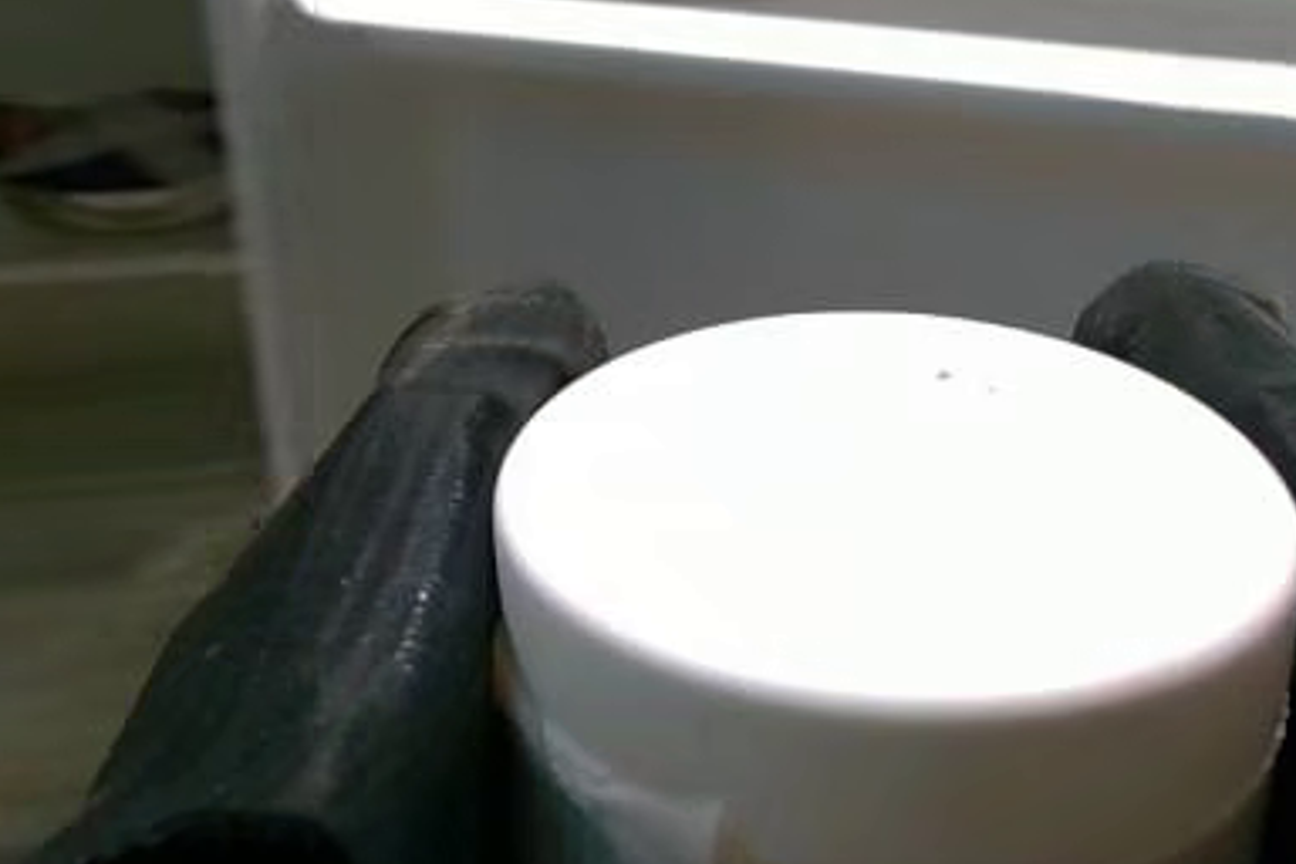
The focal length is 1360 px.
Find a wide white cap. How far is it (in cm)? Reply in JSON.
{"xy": [902, 568], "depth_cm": 6.0}
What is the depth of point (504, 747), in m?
0.062
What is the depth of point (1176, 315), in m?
0.090
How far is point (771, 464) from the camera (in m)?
0.067
